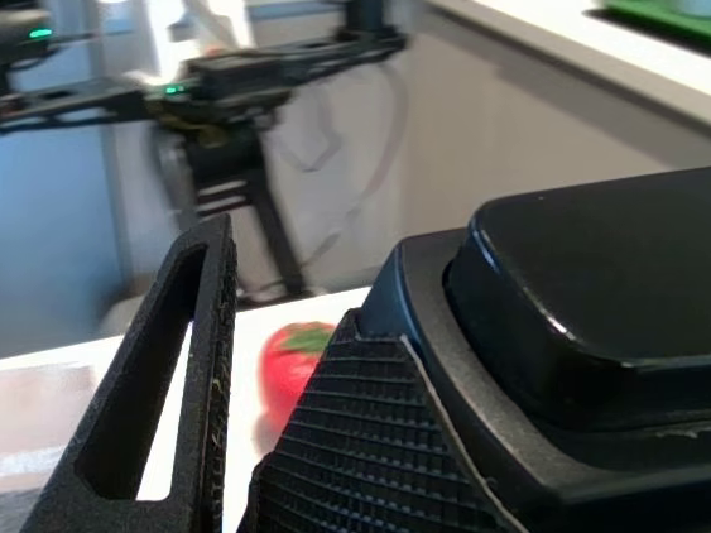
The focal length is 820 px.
> Assess if point (x=374, y=133) is at a larger distance from the camera than point (x=217, y=3). Reply YES or NO.
YES
> Which would the camera see as farther away: point (x=38, y=449) or point (x=562, y=97)?
Point (x=562, y=97)
> Depth ordering question: point (x=106, y=95) in front of point (x=489, y=125) relative to the camera? Reply YES or NO.
YES
